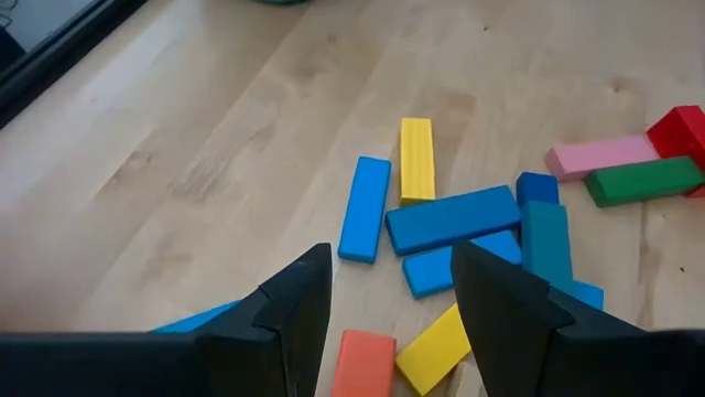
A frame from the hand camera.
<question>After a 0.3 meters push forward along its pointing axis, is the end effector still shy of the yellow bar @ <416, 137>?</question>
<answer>no</answer>
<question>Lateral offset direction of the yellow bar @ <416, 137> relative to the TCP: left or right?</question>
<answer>Right!</answer>
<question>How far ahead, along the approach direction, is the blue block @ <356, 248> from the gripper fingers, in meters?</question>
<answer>It's 0.108 meters.</answer>
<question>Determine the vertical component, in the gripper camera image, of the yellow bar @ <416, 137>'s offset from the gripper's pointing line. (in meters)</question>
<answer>Approximately 0.009 meters up.</answer>
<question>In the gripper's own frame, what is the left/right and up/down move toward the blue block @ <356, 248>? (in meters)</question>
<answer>The gripper should go 0.010 meters to the left and 0.050 meters down.</answer>
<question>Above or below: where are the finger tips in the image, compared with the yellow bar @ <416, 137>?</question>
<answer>In the image, the finger tips are below the yellow bar @ <416, 137>.</answer>
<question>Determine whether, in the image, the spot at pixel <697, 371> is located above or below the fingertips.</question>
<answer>In the image, the spot at pixel <697, 371> is below the fingertips.</answer>
